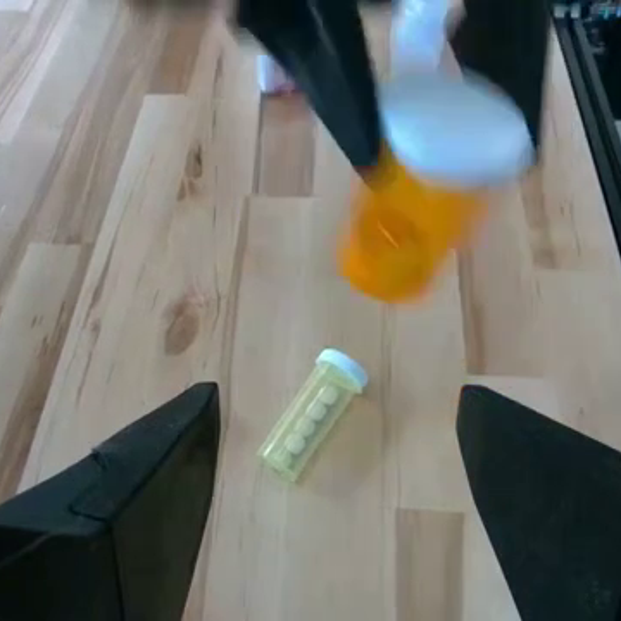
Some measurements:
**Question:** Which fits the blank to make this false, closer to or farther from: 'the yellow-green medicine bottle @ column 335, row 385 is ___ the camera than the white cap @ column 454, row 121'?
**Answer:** Closer to.

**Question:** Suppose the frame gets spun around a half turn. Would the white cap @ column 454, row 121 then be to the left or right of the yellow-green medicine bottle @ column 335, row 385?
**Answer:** Left.

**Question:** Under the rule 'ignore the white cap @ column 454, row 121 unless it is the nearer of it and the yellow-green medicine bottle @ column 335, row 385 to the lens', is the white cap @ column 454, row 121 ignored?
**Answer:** No.

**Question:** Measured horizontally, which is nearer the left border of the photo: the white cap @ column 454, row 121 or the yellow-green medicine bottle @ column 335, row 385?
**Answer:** The yellow-green medicine bottle.

